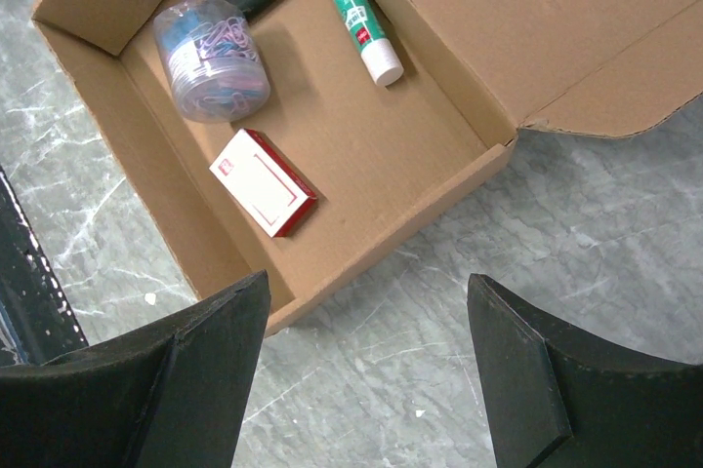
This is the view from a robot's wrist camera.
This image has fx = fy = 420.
To look directly at the paper box seen at (554, 65), should a person facing the camera head-on turn left or right?
(A) right (B) left
Answer: B
If this photo were printed on thin paper and viewed from the printed side, on which side would the paper box seen at (554, 65) be: right or left?
(A) right (B) left
Answer: A
